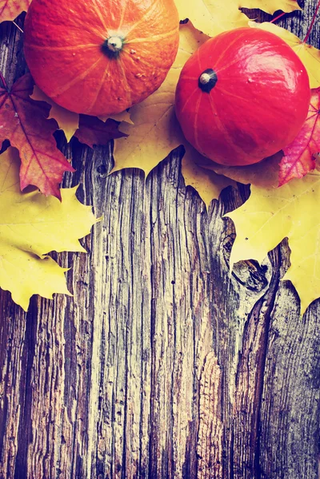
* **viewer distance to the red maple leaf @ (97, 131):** 827 millimeters
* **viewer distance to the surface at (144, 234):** 846 millimeters
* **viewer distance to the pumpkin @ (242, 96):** 750 millimeters
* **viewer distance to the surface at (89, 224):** 814 millimeters
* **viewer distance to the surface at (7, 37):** 857 millimeters
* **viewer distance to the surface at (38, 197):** 813 millimeters
